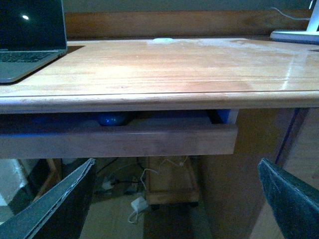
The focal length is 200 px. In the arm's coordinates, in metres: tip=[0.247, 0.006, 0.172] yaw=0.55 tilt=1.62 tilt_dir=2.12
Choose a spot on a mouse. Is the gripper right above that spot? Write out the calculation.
Mouse: at (113, 119)
Going straight down, the gripper lands at: (175, 211)
Gap right in the image ≈ -0.079 m
Gap up in the image ≈ 0.190 m
Image right, in the arm's axes = (cos(yaw), sin(yaw)) = (cos(0.55), sin(0.55)) = (0.853, 0.523)
Image up, in the arm's axes = (-sin(yaw), cos(yaw)) = (-0.523, 0.853)
Move = gap right × image right + gap up × image up = -0.079 × (0.853, 0.523) + 0.190 × (-0.523, 0.853) = (-0.167, 0.121) m
Target = tip + move = (0.247, 0.006) + (-0.167, 0.121) = (0.080, 0.127) m
Length of the move = √((-0.167)² + 0.121²) = 0.206 m
Lined up (within 0.02 m)? 0.206 ≥ 0.02, so no
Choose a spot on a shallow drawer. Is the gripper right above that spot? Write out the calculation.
Shallow drawer: at (120, 142)
Going straight down, the gripper lands at: (175, 211)
Gap right in the image ≈ -0.072 m
Gap up in the image ≈ 0.181 m
Image right, in the arm's axes = (cos(yaw), sin(yaw)) = (cos(0.55), sin(0.55)) = (0.853, 0.523)
Image up, in the arm's axes = (-sin(yaw), cos(yaw)) = (-0.523, 0.853)
Move = gap right × image right + gap up × image up = -0.072 × (0.853, 0.523) + 0.181 × (-0.523, 0.853) = (-0.156, 0.117) m
Target = tip + move = (0.247, 0.006) + (-0.156, 0.117) = (0.091, 0.123) m
Length of the move = √((-0.156)² + 0.117²) = 0.195 m
Lined up (within 0.02 m)? 0.195 ≥ 0.02, so no
